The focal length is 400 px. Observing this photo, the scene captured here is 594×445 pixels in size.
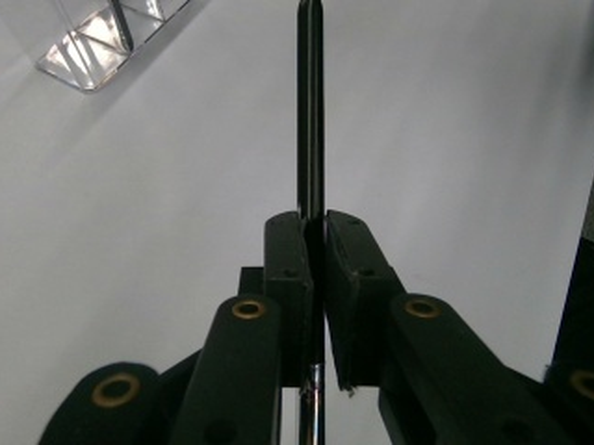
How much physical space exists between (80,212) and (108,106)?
0.081m

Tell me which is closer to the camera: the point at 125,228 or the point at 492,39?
the point at 125,228

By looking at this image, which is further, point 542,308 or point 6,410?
point 542,308

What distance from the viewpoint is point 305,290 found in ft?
0.246

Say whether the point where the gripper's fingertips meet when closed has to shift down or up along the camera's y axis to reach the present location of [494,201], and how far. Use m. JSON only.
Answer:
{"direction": "up", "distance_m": 0.020}

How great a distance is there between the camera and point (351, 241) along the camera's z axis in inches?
3.40

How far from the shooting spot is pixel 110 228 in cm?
22.6

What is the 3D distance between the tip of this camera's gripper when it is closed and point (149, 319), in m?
0.127

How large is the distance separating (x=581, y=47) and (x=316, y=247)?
32.4 centimetres

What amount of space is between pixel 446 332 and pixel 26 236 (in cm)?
23.7

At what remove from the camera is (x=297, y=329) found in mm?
76

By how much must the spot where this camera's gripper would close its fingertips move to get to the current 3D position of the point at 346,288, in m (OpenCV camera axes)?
(0.007, 0.005, -0.036)

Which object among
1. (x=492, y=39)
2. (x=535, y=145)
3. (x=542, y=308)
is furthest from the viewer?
(x=492, y=39)

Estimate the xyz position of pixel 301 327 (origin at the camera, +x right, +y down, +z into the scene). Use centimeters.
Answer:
(0.1, 2.0, 7.6)

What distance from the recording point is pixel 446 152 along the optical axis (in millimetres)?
259

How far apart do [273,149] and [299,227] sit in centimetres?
17.2

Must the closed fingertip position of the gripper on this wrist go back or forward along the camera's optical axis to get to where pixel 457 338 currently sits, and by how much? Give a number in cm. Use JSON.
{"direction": "back", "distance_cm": 4.9}

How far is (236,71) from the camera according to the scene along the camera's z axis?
11.19 inches

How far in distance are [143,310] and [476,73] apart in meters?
0.269

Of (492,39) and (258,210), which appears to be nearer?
(258,210)

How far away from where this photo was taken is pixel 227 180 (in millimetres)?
243

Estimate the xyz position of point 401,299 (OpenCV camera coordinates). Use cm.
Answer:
(1.9, 1.4, 7.4)

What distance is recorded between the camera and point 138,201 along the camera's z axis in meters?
0.234

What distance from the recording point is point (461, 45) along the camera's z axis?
0.303 meters

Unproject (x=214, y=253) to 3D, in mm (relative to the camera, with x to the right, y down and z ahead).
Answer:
(-46, 17, 222)

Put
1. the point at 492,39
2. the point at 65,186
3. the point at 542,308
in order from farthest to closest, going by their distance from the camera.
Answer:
the point at 492,39, the point at 65,186, the point at 542,308

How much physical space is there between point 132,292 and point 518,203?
22.6cm
